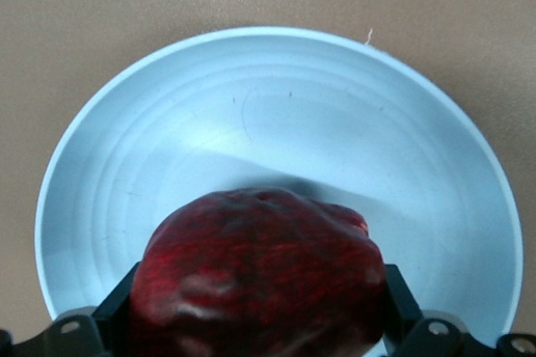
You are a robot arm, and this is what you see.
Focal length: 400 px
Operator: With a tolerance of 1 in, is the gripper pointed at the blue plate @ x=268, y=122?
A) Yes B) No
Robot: B)
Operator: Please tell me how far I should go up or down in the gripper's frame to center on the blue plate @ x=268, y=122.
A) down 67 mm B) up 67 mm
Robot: B)
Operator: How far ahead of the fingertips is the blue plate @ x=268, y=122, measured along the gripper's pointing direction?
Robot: 13 mm
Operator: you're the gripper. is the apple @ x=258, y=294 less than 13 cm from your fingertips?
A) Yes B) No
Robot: A)
